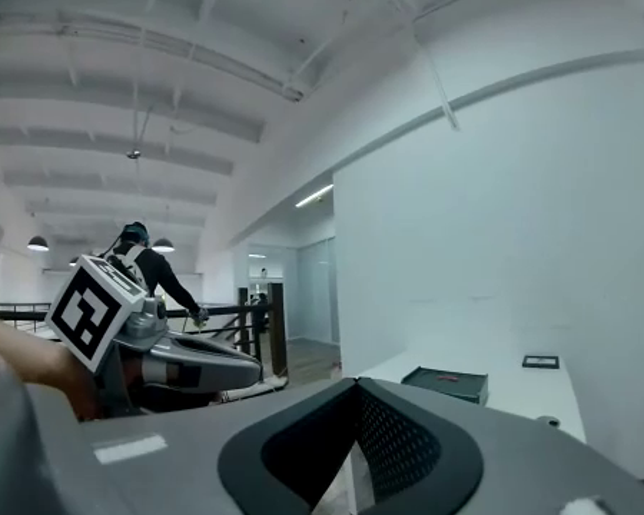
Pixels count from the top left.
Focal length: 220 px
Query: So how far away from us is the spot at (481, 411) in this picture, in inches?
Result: 2.2 in
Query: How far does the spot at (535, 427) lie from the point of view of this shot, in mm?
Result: 37 mm
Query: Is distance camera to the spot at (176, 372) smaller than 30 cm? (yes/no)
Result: Yes
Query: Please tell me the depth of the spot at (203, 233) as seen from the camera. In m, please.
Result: 5.765 m
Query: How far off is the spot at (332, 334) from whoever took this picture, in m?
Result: 4.039 m
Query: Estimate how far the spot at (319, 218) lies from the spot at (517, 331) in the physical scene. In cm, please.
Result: 413.2 cm
